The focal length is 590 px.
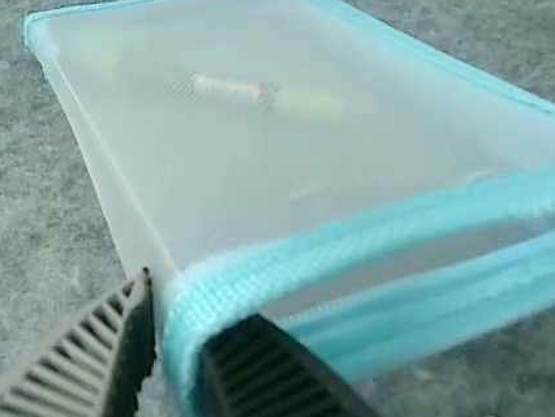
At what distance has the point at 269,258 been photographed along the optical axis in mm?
121

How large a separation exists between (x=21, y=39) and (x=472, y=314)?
226mm

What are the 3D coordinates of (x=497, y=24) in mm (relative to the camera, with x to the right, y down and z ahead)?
(97, -82, 272)

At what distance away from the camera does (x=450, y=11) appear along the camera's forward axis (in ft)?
0.931

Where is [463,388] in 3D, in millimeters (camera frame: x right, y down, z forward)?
(55, 54, 183)

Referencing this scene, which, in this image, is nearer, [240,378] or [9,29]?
[240,378]

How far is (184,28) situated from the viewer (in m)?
0.248

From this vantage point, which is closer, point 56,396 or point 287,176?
point 56,396

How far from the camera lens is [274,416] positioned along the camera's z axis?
0.302ft

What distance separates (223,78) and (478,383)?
0.136m

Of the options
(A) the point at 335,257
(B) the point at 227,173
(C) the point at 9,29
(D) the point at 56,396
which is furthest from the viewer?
(C) the point at 9,29

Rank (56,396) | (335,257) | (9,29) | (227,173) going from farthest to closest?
1. (9,29)
2. (227,173)
3. (335,257)
4. (56,396)

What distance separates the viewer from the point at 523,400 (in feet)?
0.597

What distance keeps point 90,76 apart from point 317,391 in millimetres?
165

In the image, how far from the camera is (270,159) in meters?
0.194

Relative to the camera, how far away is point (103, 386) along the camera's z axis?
92mm

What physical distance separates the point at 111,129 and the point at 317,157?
0.070 m

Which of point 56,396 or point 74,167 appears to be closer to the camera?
point 56,396

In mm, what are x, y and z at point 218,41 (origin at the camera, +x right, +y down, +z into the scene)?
(-25, -70, 243)

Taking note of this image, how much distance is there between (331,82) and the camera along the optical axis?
22.5cm

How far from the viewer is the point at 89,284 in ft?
0.646

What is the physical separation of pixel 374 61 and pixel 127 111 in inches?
3.90

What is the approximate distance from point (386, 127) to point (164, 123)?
0.252ft
